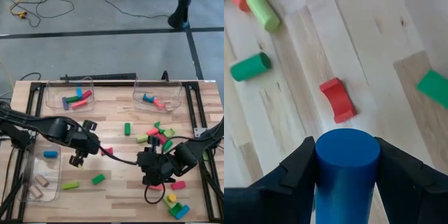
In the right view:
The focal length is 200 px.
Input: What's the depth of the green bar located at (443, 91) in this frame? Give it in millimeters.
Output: Depth: 270mm.
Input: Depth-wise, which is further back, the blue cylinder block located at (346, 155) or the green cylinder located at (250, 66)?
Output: Probably the green cylinder.
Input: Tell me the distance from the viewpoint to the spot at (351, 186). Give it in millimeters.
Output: Depth: 86mm.
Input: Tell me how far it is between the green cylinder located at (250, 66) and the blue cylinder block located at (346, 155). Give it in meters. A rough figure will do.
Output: About 0.29m, straight-line.
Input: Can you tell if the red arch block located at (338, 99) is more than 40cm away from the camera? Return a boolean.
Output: False
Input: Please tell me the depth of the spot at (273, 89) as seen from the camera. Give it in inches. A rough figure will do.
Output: The depth is 13in.
